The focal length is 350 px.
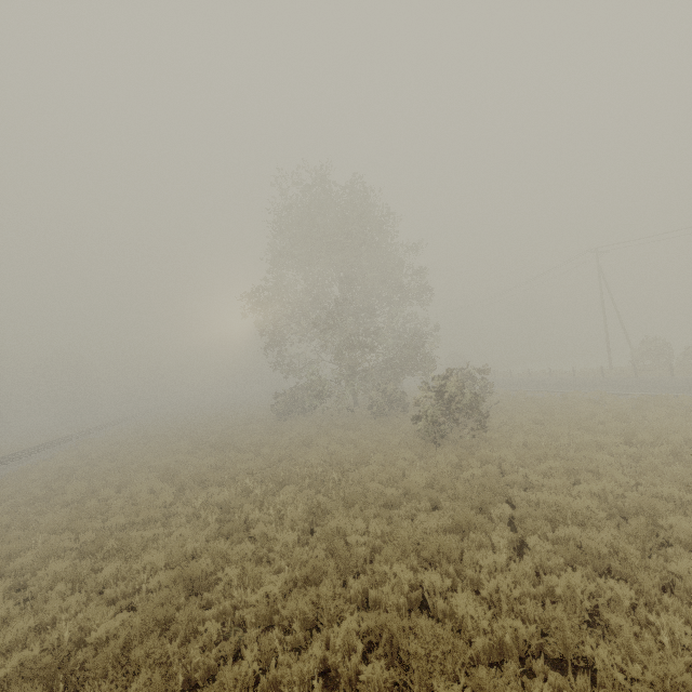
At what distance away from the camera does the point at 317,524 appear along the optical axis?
9422mm

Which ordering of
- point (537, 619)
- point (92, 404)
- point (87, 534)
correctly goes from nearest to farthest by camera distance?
point (537, 619) < point (87, 534) < point (92, 404)

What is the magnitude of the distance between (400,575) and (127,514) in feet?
32.3

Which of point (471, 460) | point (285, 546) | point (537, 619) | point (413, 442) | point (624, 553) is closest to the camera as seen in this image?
point (537, 619)

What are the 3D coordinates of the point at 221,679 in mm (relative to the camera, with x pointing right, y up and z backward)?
(-1635, -4368, -4531)

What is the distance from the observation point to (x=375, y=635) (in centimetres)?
539

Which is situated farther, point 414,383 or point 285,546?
point 414,383

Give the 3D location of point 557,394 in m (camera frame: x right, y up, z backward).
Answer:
(15.11, -3.44, -24.73)

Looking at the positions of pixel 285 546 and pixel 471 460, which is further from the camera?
pixel 471 460

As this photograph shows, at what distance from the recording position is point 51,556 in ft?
29.6

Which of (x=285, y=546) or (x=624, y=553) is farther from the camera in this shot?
(x=285, y=546)

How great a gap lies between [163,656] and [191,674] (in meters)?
0.75

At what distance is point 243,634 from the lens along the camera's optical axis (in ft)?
18.9

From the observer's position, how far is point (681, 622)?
4.74 metres

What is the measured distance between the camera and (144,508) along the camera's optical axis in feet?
35.5

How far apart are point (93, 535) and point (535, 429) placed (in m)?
15.5

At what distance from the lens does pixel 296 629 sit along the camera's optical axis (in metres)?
5.46

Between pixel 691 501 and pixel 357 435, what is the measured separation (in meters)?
12.9

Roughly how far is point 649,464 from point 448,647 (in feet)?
27.6

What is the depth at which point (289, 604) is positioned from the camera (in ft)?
19.1
